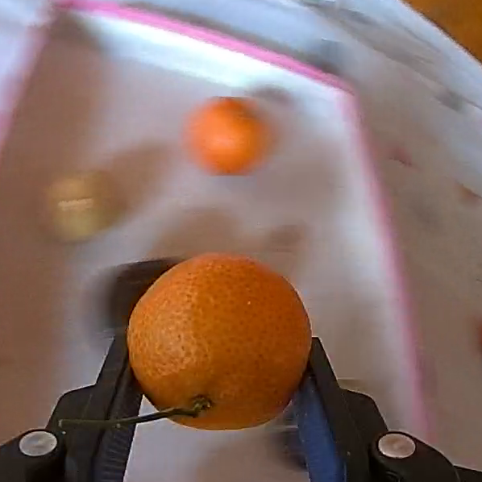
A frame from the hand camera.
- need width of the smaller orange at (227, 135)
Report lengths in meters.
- 0.039 m
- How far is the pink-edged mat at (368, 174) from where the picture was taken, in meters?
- 0.268 m
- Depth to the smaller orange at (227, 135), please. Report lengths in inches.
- 9.2 in
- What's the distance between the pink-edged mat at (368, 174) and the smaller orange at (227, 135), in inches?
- 3.5 in
